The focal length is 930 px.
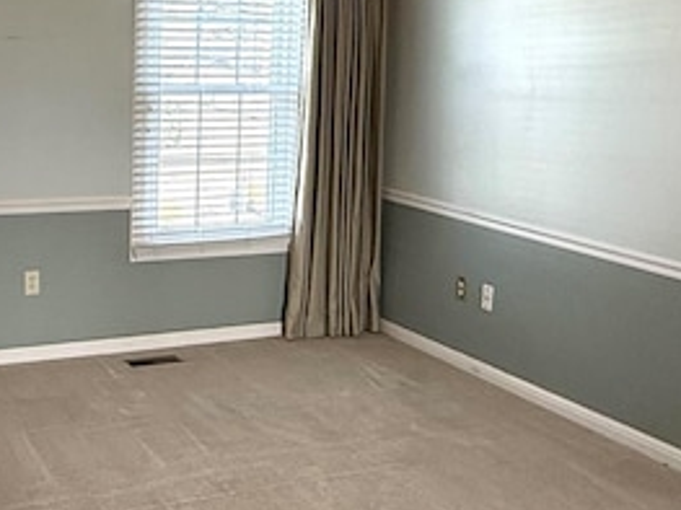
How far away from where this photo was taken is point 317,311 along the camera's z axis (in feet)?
15.8

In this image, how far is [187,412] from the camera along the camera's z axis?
12.2 feet

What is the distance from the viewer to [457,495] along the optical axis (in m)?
3.22

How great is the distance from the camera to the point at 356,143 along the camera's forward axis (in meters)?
4.73

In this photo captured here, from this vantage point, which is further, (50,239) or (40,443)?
(50,239)

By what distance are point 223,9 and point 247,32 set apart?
0.17 meters

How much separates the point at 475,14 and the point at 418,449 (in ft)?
6.43

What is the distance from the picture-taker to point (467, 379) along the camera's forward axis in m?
4.38

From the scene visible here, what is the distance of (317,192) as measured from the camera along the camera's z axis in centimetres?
467

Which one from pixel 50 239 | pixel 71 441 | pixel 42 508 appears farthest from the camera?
pixel 50 239

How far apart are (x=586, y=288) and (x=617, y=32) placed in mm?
992

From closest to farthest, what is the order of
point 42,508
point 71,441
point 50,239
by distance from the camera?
1. point 42,508
2. point 71,441
3. point 50,239

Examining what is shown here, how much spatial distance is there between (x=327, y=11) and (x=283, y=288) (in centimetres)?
140

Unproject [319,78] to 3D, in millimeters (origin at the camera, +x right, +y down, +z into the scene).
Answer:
(-108, -865, 4550)

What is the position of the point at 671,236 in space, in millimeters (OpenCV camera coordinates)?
(1139, -79, 3550)

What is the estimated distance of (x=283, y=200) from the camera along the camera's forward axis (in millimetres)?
4725

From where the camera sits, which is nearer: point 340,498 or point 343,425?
point 340,498

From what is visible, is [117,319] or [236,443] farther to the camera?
[117,319]

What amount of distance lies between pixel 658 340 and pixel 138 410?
195 cm

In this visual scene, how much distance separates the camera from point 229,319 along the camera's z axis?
4679 millimetres

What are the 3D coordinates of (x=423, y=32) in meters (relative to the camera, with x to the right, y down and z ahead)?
(0.39, -1.09, 4.60)

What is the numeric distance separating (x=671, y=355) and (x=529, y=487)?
2.40 feet

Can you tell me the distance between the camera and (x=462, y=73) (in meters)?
4.41
